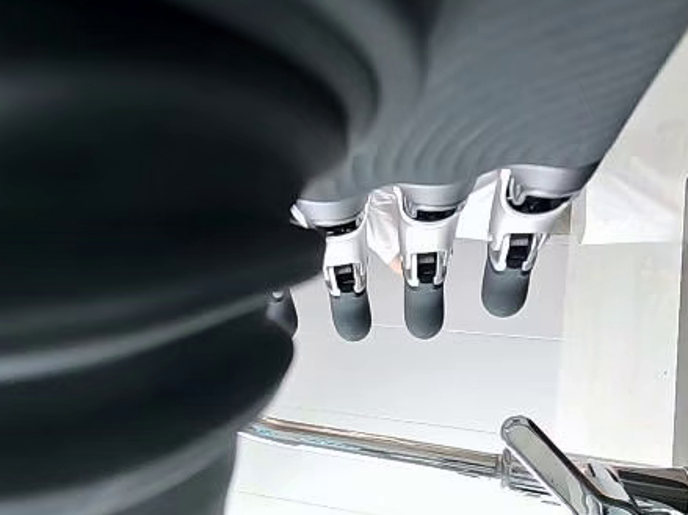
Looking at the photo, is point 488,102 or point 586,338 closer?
point 488,102

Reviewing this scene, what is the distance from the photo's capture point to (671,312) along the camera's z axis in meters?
0.456

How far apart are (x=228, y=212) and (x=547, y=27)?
5.2 centimetres

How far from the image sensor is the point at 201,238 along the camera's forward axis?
0.062 m

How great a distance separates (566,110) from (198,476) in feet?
0.275

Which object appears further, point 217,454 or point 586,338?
point 586,338

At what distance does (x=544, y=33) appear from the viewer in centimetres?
7.5

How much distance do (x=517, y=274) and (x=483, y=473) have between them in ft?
0.901

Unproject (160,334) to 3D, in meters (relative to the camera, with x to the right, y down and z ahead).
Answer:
(-0.023, 0.010, 0.062)

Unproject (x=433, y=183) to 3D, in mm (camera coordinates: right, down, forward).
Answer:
(19, -15, 104)

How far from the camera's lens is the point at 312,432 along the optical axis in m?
0.404

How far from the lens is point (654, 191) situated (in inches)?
22.76

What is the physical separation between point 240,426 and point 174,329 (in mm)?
19

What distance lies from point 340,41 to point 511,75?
30mm

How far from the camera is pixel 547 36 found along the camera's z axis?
2.96 inches

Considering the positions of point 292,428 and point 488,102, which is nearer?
point 488,102

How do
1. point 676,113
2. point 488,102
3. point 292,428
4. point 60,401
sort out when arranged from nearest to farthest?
point 60,401
point 488,102
point 292,428
point 676,113

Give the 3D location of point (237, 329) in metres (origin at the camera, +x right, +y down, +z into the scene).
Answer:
(-0.015, 0.010, 0.071)

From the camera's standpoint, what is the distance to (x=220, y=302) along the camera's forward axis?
0.065 metres

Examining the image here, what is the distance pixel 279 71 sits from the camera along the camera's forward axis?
65mm

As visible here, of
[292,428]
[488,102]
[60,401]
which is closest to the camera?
[60,401]

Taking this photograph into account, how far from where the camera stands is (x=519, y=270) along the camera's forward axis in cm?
15.1
